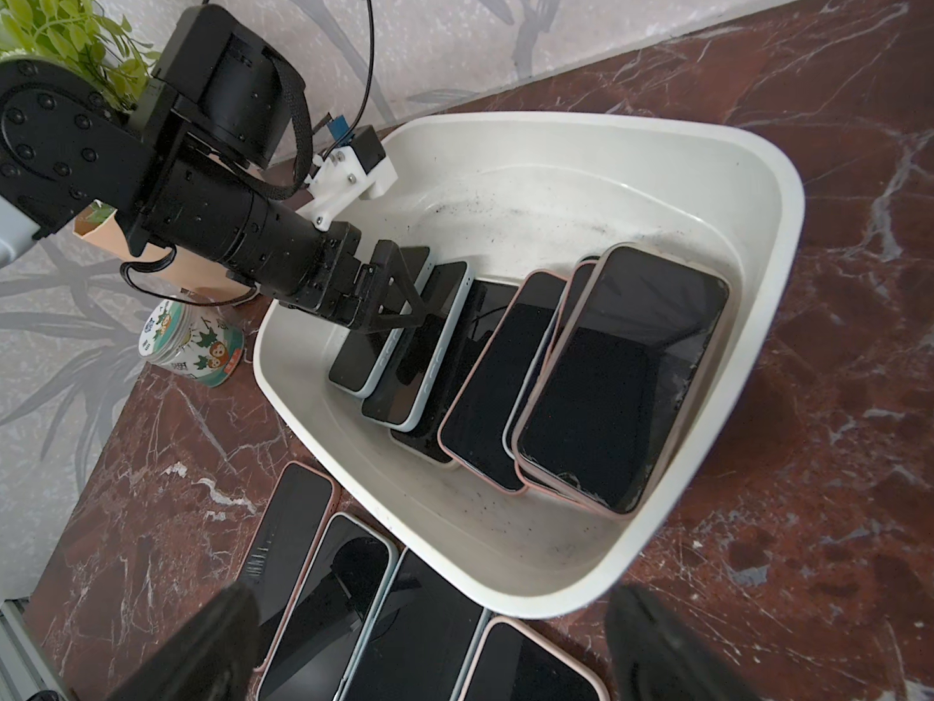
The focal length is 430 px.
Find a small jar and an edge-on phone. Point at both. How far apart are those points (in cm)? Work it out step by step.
Small jar: pixel (187, 340), depth ~ 49.4 cm
Edge-on phone: pixel (332, 616), depth ~ 32.7 cm
Difference in the image plane ~ 28.6 cm
Depth difference = 49.4 - 32.7 = 16.7 cm
Straight-line distance = sqrt(difference in the image plane**2 + depth difference**2) = sqrt(28.6**2 + 16.7**2) = 33.1 cm
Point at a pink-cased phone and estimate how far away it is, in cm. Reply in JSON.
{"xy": [569, 661], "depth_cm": 23.9}
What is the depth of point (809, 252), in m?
0.27
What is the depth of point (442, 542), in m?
0.25
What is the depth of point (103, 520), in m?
0.56
